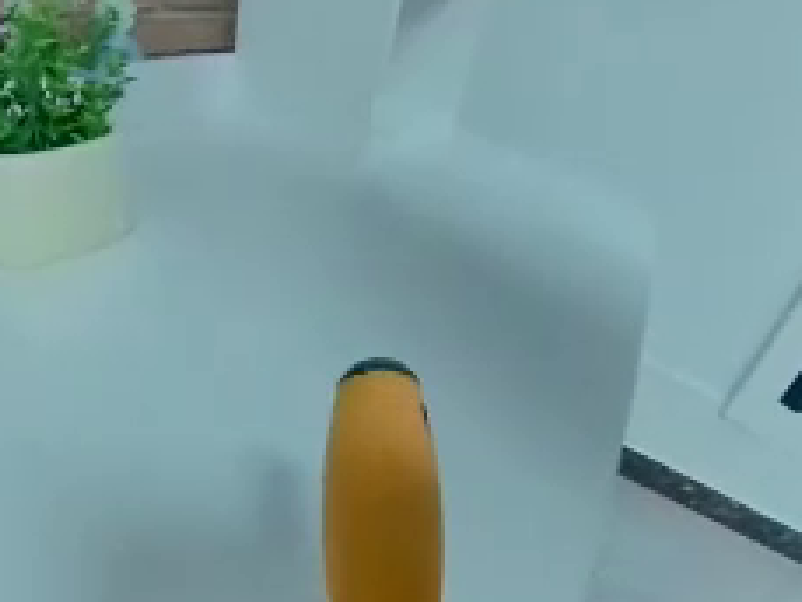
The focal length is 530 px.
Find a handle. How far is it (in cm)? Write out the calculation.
Pixel: (383, 547)
Opposite edges: (327, 591), (443, 591)
Span in pixels = 443 − 327 = 116 px
Real span ≈ 2.2 cm
Depth = focal length × real span / span in pixels = 530 × 2.2 / 116 = 10.1 cm
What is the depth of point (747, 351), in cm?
104.7
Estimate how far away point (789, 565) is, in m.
1.149
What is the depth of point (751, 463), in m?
1.151
